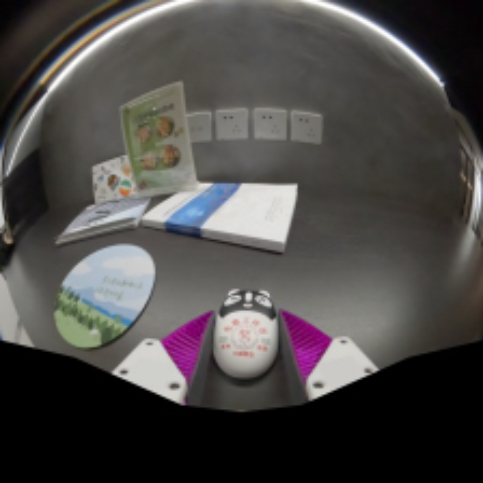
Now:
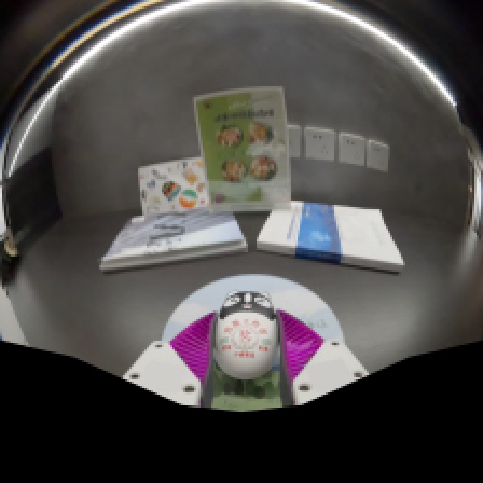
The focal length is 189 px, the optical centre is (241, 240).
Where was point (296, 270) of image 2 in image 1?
[158, 242]
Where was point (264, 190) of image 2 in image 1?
[173, 175]
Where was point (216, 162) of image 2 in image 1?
[136, 156]
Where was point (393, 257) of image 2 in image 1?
[273, 233]
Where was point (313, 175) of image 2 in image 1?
[228, 156]
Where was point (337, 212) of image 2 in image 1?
[240, 189]
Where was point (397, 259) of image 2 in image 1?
[278, 236]
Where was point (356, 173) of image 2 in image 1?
[278, 148]
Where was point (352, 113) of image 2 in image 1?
[269, 86]
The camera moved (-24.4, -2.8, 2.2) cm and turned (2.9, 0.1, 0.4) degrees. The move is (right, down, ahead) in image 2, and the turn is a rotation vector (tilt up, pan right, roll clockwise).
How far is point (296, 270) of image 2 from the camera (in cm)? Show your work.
Match in image 1: (158, 242)
Lens distortion: too large to triangulate
Depth by eye ≈ 30.1 cm
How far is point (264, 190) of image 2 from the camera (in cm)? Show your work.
Match in image 1: (173, 175)
Lens distortion: too large to triangulate
Depth by eye ≈ 45.2 cm
